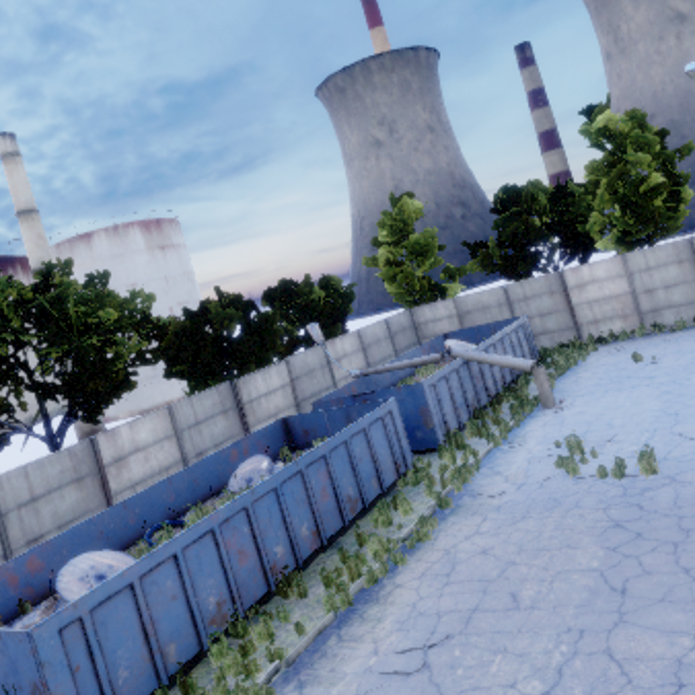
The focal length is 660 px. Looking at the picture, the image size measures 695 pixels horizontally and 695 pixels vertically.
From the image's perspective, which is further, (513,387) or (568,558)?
(513,387)

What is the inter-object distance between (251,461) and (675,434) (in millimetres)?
11115

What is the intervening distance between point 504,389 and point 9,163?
4503cm

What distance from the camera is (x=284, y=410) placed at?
2605 centimetres

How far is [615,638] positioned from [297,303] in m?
27.1

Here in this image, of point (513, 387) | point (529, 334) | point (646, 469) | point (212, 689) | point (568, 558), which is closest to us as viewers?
point (212, 689)

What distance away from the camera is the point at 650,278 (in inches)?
1178

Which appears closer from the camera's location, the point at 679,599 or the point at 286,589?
the point at 679,599

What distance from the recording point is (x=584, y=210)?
117 feet

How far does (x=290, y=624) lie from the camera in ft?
42.3

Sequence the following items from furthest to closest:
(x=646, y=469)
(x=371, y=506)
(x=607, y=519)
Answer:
(x=371, y=506) > (x=646, y=469) > (x=607, y=519)

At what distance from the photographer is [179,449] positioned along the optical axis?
2163cm

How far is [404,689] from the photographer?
993 centimetres

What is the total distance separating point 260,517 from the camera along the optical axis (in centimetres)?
1415

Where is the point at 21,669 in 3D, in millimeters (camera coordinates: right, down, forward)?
(-4793, 4682, 10103)

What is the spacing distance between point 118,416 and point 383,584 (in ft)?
171

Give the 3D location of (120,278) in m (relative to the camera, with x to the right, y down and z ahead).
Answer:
(-20.67, -6.43, 59.44)

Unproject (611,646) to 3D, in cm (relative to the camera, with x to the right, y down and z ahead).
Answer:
(365, 409, 950)

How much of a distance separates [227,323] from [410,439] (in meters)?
10.9

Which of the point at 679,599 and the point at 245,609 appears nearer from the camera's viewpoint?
the point at 679,599

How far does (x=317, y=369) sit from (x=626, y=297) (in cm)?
1480

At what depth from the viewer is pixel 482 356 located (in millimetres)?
23157

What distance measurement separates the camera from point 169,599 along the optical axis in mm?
11971
